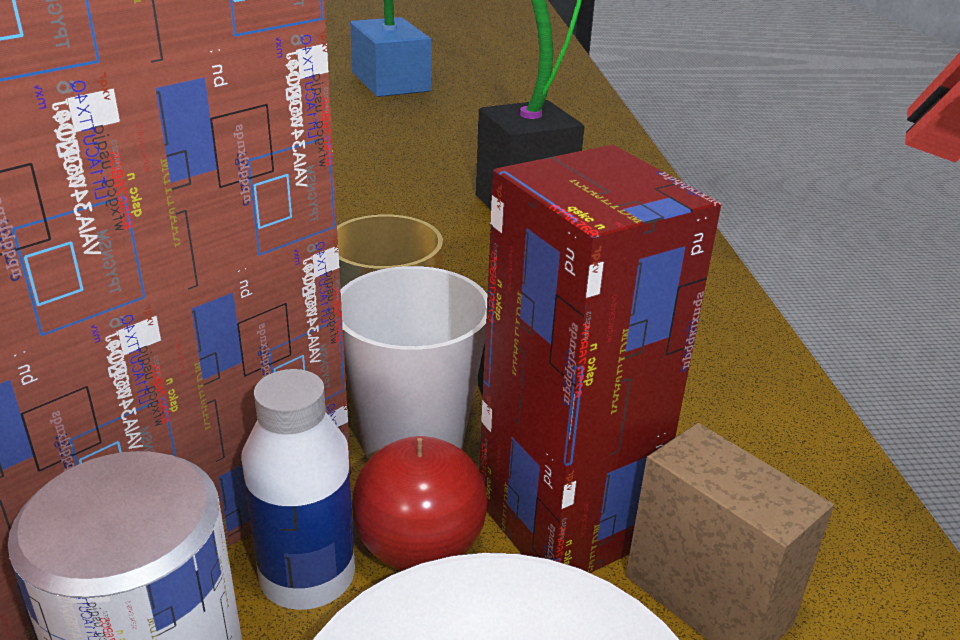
Operator: depth from camera for the cup located at x=412, y=374
In m, please. No need to be exact.
Robot: The camera sees the cup located at x=412, y=374 at a depth of 0.46 meters.
Operator: depth of the box located at x=724, y=538
In m, please. No need to be exact.
Robot: Relative to the camera, the box located at x=724, y=538 sits at a depth of 0.39 meters.
Operator: What is the direct line distance between the box located at x=724, y=538 and the spot at x=353, y=580, in m? No need to be exact.
Robot: distance from the box located at x=724, y=538 to the spot at x=353, y=580 is roughly 0.18 meters
